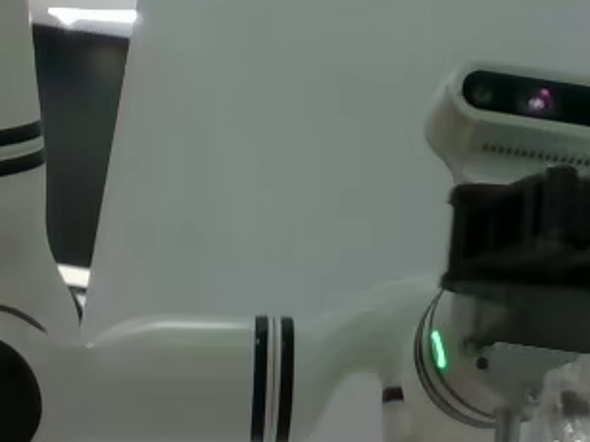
**Given pixel (156, 70) and pixel (133, 350), return the one closer to the camera. Return JSON.**
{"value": "pixel (133, 350)"}

**How much is the distance from pixel (296, 202) to pixel (133, 350)? (Unit: millimeters) Return JSON.**
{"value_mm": 239}

**Going by depth from the camera, is pixel (156, 385) the nearer one relative to pixel (421, 246)? Return JSON.**
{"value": true}

**Camera-to-pixel (296, 202) range? (Unit: millimeters) Return JSON.**
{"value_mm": 772}

**Compute the depth of pixel (156, 145) in camera coordinates. (Unit: millimeters) Return JSON.**
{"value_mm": 783}

